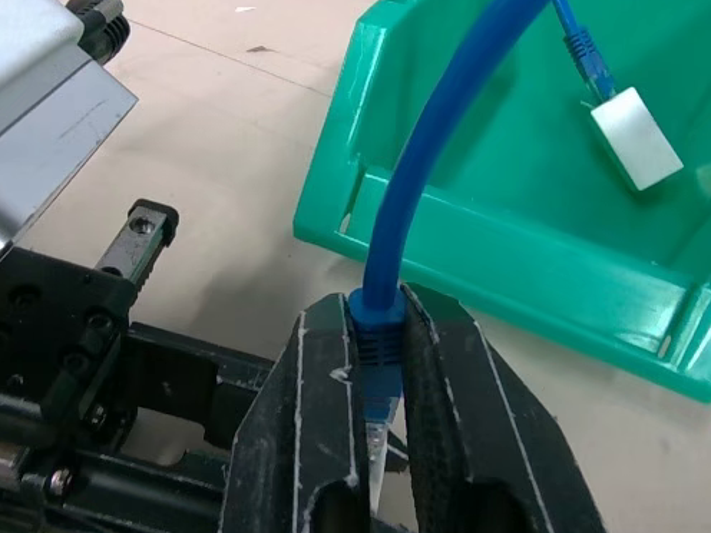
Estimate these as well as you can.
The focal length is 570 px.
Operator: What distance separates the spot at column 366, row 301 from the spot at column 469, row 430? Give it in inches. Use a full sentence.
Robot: The distance separating the spot at column 366, row 301 and the spot at column 469, row 430 is roughly 1.2 in.
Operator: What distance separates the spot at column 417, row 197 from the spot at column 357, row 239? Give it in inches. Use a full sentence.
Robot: The distance separating the spot at column 417, row 197 and the spot at column 357, row 239 is roughly 2.8 in.
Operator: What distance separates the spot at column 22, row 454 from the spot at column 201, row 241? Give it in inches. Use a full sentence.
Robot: The distance separating the spot at column 22, row 454 and the spot at column 201, row 241 is roughly 4.2 in.
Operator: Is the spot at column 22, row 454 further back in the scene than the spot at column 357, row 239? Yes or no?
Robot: no
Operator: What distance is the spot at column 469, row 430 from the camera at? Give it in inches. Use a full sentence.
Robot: The depth of the spot at column 469, row 430 is 2.5 in.
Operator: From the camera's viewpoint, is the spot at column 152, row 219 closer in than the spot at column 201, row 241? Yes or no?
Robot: yes
